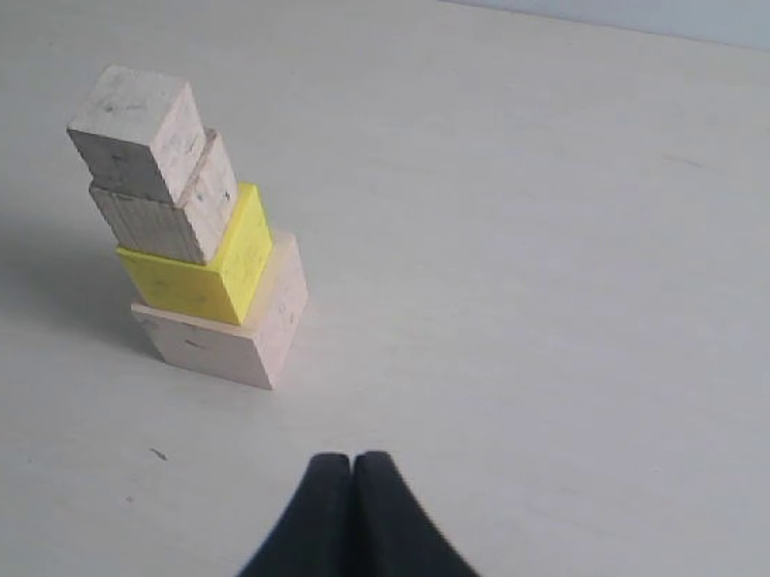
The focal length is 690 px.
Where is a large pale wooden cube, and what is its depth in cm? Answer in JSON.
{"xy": [226, 340], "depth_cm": 42.0}
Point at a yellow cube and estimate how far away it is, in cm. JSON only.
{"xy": [196, 274], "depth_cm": 36.6}
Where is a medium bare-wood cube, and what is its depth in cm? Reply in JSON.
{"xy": [161, 215], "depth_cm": 32.7}
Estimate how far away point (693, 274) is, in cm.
49.1
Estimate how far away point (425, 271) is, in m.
0.511
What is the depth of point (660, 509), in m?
0.415
